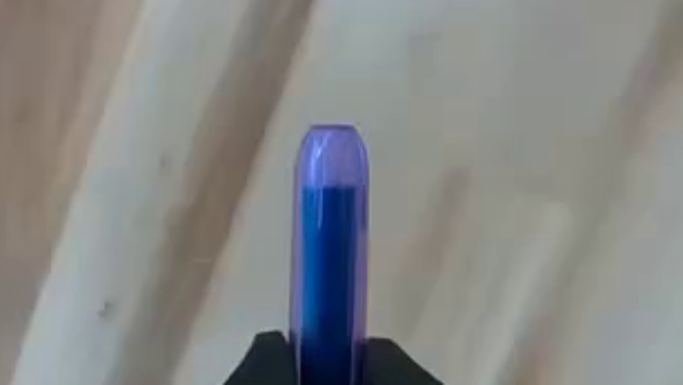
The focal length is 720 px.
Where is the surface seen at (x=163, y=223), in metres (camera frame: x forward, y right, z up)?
(0.189, -0.048, -0.008)

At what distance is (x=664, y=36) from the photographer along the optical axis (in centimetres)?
19.9

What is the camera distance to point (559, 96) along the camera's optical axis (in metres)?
0.197

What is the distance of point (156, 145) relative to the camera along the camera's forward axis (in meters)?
0.188

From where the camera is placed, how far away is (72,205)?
0.611ft

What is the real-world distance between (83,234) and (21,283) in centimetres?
2.2

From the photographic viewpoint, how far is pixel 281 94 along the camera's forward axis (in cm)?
19.0

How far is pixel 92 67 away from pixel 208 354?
82 millimetres

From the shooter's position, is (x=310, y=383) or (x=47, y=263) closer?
(x=310, y=383)

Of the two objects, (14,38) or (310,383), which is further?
(14,38)

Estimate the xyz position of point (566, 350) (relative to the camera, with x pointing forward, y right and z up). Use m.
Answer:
(0.203, 0.062, -0.044)

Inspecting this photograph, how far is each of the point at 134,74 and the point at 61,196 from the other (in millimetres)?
38

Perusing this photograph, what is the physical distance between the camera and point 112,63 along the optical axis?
185mm

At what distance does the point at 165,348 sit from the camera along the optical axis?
191 mm

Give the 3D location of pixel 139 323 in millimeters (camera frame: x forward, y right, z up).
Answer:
(190, -55, -36)

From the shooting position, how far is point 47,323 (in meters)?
0.188

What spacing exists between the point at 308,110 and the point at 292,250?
3.8cm

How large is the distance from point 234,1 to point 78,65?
0.043 m

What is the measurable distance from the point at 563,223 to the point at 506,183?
0.019 metres

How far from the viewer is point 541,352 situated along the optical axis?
0.664 ft
